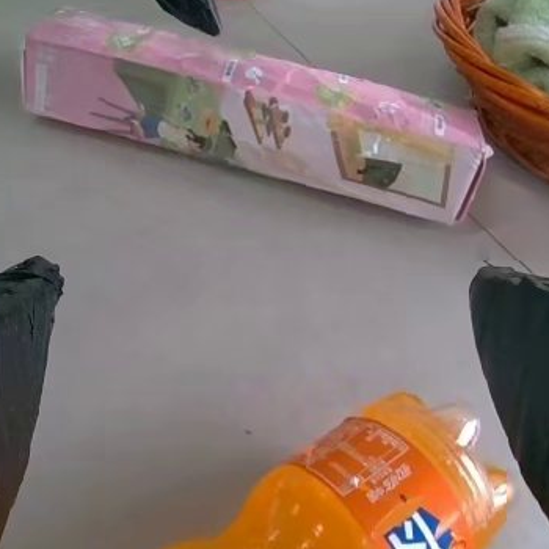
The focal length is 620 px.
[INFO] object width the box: 0.062 m.
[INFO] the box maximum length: 0.263 m.
